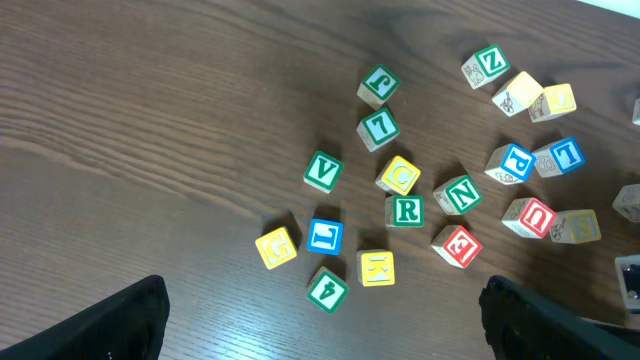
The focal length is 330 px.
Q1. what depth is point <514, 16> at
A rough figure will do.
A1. 381 millimeters.

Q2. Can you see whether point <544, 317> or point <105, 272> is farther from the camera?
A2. Point <105, 272>.

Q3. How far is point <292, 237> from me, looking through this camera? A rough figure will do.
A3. 333 millimeters.

